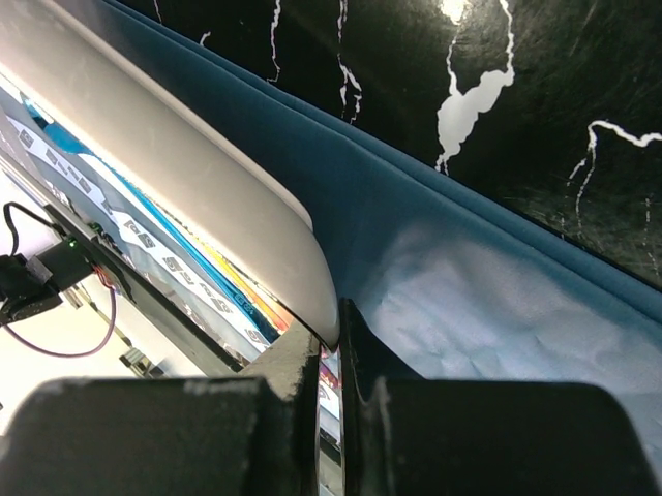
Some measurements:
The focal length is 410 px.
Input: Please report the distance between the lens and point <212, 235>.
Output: About 9.5 centimeters
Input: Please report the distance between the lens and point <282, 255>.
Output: About 10.3 centimeters
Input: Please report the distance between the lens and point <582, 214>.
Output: About 10.3 centimeters
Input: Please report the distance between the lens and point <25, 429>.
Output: About 3.2 centimeters
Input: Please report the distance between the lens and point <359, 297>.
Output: About 19.4 centimeters
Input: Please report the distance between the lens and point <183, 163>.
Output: About 9.8 centimeters
